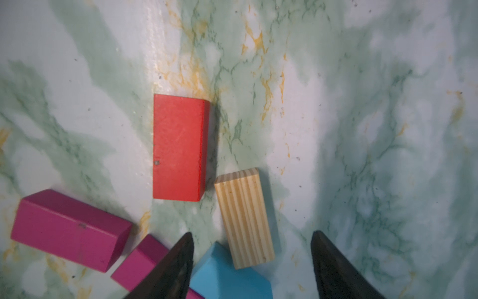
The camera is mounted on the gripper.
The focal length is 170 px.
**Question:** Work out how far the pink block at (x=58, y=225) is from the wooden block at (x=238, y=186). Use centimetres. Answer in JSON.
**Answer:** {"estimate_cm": 11.3}

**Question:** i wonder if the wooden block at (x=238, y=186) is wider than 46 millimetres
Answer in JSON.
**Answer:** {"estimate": false}

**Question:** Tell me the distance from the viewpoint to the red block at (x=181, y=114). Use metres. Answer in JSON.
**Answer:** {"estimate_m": 0.097}

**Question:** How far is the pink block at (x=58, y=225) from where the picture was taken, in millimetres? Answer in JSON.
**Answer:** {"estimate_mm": 103}

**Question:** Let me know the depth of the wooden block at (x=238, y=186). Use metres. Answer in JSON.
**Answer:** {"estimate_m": 0.108}

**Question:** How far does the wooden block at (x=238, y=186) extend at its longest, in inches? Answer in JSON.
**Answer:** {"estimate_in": 2.4}

